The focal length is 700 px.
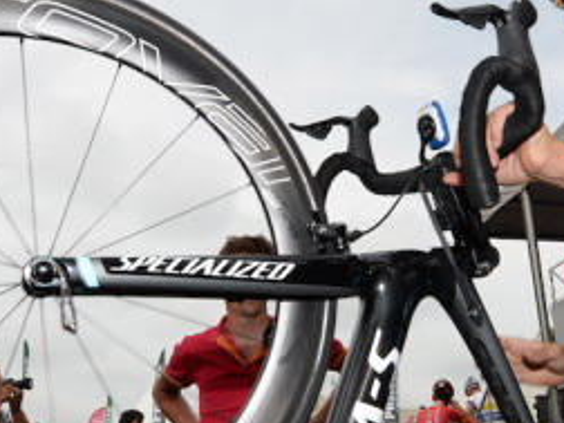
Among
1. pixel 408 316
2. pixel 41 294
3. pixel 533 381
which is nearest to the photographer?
pixel 41 294

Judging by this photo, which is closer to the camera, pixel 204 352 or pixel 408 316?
pixel 408 316

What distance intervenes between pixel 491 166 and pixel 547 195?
7.16m

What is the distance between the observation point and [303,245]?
1.54 m

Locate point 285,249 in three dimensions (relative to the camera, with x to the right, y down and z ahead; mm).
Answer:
(10, 86, 1535)

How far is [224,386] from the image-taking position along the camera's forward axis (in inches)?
123

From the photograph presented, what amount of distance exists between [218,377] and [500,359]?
1.86 m

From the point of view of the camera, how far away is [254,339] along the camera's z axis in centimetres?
307

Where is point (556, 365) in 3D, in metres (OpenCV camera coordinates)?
(0.76, 0.43, 1.89)

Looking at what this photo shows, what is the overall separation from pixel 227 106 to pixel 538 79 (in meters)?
0.65

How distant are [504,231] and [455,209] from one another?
709 cm

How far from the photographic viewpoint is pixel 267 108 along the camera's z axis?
1.58 meters

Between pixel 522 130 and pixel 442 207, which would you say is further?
pixel 442 207

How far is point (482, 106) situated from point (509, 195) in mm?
6360

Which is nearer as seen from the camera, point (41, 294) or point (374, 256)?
point (41, 294)

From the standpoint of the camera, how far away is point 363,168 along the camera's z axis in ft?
5.17

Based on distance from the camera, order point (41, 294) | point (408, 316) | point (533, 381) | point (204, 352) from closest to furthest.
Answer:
point (41, 294) → point (408, 316) → point (533, 381) → point (204, 352)

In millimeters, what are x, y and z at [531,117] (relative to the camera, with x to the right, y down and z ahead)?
(439, -163, 1227)

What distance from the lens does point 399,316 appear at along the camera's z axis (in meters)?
1.29

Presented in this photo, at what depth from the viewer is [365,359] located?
1.23 meters

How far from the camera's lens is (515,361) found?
186 cm

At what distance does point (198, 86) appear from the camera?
152 cm

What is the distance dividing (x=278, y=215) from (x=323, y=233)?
0.14 metres
